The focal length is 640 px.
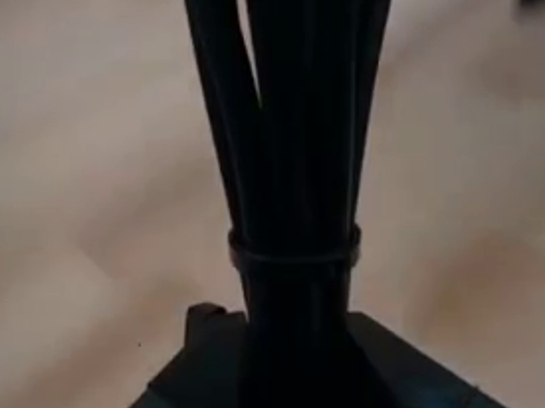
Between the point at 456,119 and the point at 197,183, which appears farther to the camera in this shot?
the point at 456,119

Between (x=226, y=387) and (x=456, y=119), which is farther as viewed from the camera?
(x=456, y=119)

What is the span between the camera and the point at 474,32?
476mm

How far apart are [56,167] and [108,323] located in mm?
97

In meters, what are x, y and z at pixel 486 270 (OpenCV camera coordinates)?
(0.105, 0.033, 0.322)

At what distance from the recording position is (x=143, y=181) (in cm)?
32.4

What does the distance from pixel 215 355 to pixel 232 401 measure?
0.044 feet

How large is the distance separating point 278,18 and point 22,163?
0.269 m

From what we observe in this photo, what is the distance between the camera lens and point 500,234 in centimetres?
34.0

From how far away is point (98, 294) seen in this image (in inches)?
10.84

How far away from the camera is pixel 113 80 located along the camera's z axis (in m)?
0.374

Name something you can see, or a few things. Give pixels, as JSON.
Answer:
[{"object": "bundled cable", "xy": [284, 90]}]

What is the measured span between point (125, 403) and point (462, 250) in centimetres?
18.3

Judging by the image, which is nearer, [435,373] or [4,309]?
[435,373]

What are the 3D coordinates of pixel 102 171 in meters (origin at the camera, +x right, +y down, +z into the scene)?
(-0.087, -0.016, 0.324)

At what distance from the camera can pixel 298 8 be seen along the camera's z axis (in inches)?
3.19

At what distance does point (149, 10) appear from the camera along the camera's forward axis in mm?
428

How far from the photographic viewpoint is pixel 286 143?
0.085m
